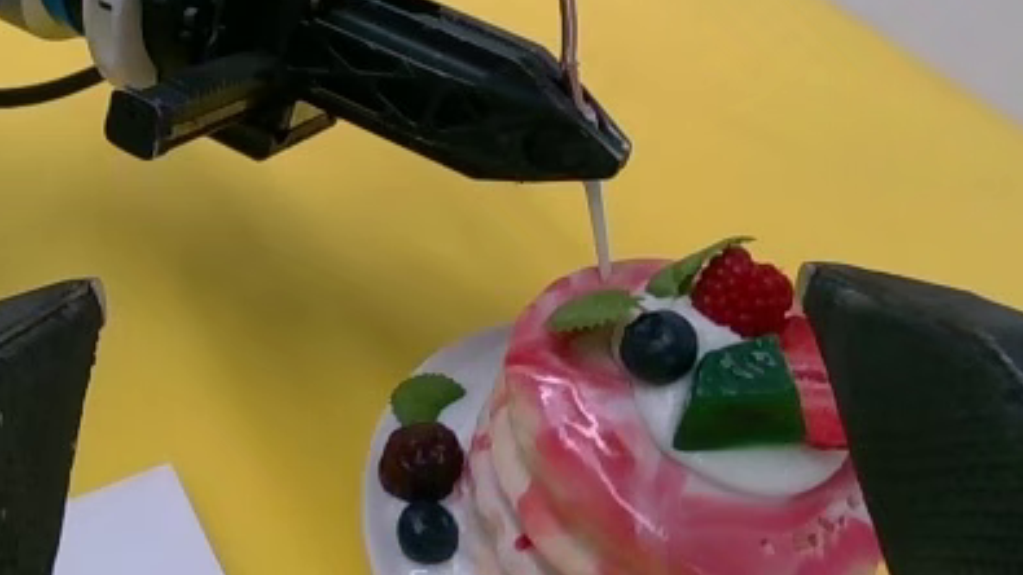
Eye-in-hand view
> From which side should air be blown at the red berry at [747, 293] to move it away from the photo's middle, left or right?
left
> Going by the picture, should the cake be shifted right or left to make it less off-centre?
left
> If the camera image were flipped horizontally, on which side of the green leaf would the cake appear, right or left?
left
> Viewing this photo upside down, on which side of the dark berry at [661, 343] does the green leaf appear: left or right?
right
